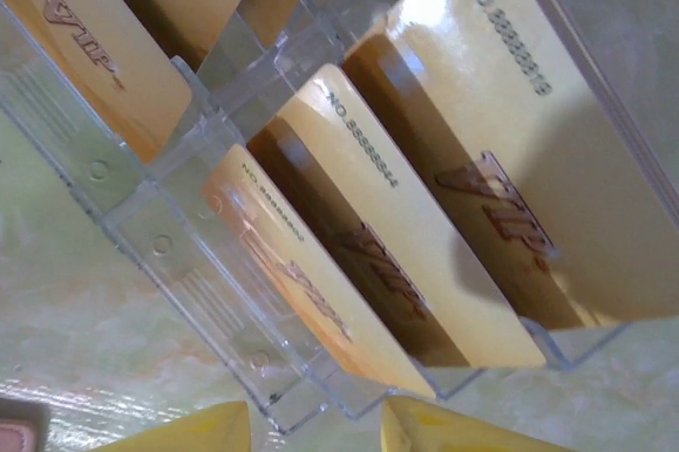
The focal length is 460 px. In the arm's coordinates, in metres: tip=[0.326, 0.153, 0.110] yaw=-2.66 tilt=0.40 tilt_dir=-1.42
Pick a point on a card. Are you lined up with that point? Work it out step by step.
Card: at (469, 76)
Where the gripper would land: (281, 316)
Error right in the image ≈ 0.032 m
Error up in the image ≈ 0.068 m
Image right, in the arm's axes = (cos(yaw), sin(yaw)) = (cos(-2.66), sin(-2.66)) = (-0.886, -0.463)
Image up, in the arm's axes = (-sin(yaw), cos(yaw)) = (0.463, -0.886)
Move = error right · image right + error up · image up = 0.032 · (-0.886, -0.463) + 0.068 · (0.463, -0.886) = (0.003, -0.075) m
Target = tip + move = (0.326, 0.153) + (0.003, -0.075) = (0.329, 0.078) m
Length of the move = √(0.003² + (-0.075)²) = 0.075 m
Lined up (within 0.02 m)? 0.075 ≥ 0.02, so no
